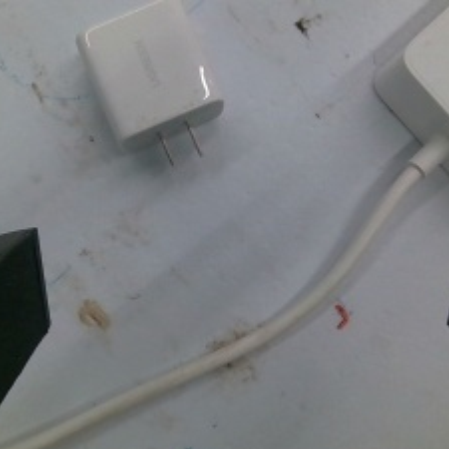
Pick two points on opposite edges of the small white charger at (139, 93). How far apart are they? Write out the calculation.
Real size: about 4.5 cm
Endpoints: (103, 109), (206, 65)
Size in the image = sqrt((206 - 103)^2 + (109 - 65)^2) = 112 px
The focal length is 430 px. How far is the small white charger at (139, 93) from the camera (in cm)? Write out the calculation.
Depth = focal length * real size / size in the image = 430 * 4.5 / 112 = 17.3 cm
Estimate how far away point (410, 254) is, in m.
0.201
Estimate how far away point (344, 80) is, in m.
0.202
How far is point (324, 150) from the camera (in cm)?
20.1
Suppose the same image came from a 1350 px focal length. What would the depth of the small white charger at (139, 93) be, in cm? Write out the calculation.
Depth = focal length * real size / size in the image = 1350 * 4.5 / 112 = 54.2 cm
